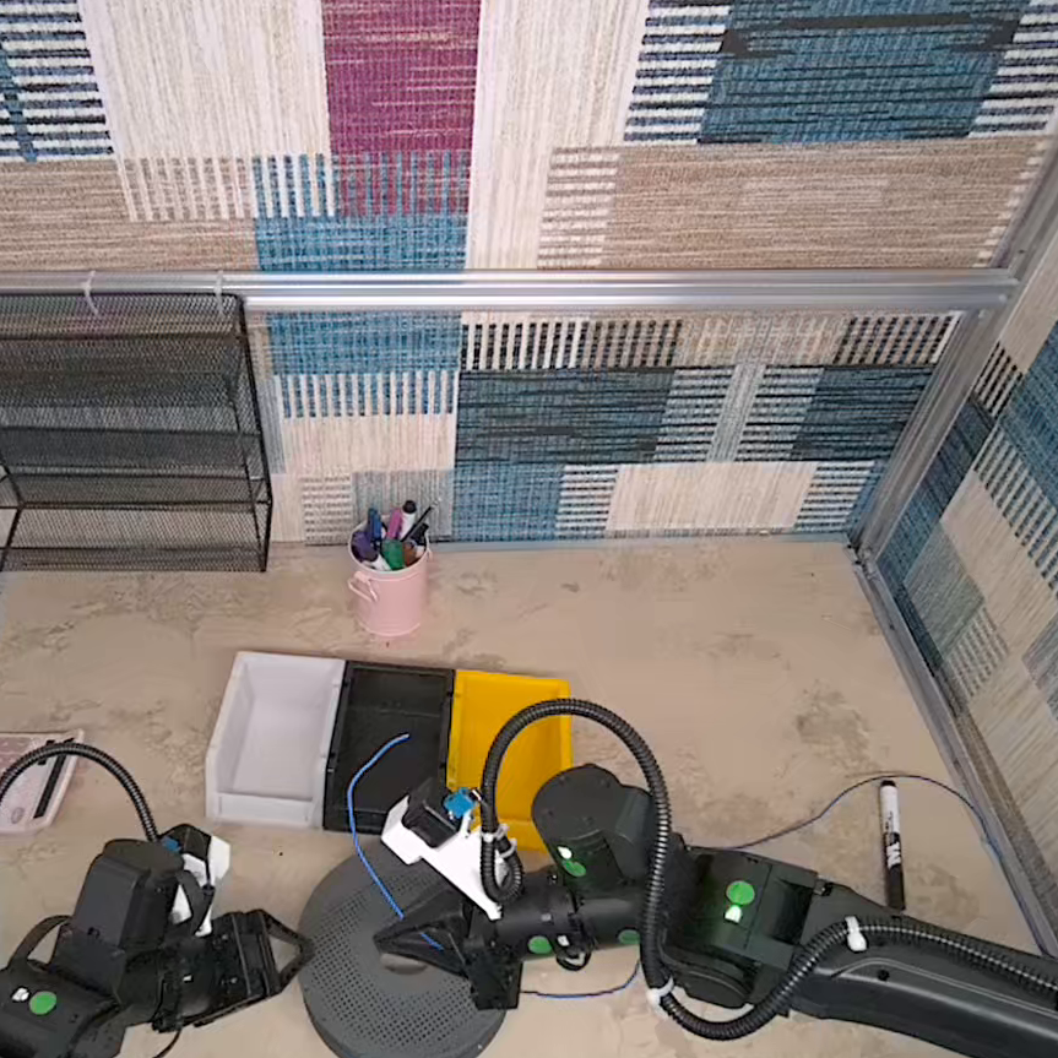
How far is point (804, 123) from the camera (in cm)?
87.7
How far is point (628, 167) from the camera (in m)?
0.905
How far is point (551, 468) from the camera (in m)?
1.207
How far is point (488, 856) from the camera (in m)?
0.591
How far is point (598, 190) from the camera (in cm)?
91.9
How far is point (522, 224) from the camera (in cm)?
94.7
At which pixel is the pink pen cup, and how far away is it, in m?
(395, 603), 1.104 m
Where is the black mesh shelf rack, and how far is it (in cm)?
(83, 432), 112.8 cm
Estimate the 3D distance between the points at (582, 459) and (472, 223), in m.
0.348
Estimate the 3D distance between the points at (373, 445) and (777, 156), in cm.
52.5
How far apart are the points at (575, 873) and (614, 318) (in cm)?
71.5
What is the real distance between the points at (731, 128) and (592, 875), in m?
0.733
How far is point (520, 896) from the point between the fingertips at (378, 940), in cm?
12.2
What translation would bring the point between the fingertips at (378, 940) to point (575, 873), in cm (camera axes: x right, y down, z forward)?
11.9, -7.7, -11.2
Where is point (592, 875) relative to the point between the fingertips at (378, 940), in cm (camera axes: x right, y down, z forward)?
12.8, -7.7, -11.8
